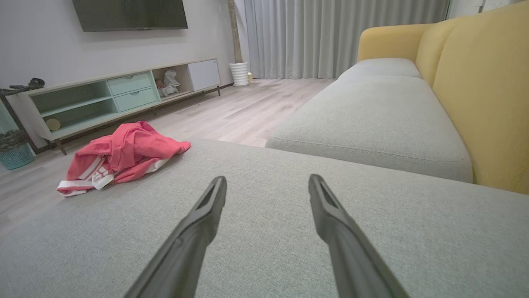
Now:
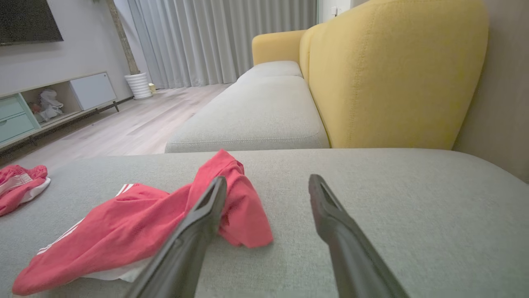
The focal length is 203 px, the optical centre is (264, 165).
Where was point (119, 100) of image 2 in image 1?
[222, 85]
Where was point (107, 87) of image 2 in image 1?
[215, 73]
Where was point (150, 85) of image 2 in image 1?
[249, 74]
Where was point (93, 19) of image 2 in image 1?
[213, 10]
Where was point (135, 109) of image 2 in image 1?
[233, 95]
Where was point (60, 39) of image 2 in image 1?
[186, 26]
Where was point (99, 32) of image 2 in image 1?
[216, 22]
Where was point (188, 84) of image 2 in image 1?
[282, 76]
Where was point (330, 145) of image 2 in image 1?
[475, 179]
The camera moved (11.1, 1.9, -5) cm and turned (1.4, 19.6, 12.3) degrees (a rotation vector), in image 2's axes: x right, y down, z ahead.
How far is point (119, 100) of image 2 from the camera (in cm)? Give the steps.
In image 1: (222, 85)
Lens distortion: small
With the camera's turn undone = (222, 85) rotated by (-1.4, -19.6, -12.3) degrees = (123, 99)
Disparity in x = 123 − 119 = 4 px, too small to triangulate
Depth ≈ 306.3 cm
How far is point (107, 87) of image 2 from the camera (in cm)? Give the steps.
In image 1: (215, 73)
Lens distortion: small
With the camera's turn undone = (215, 73) rotated by (-1.4, -19.6, -12.3) degrees = (110, 86)
Disparity in x = 110 − 107 = 3 px, too small to triangulate
Depth ≈ 245.1 cm
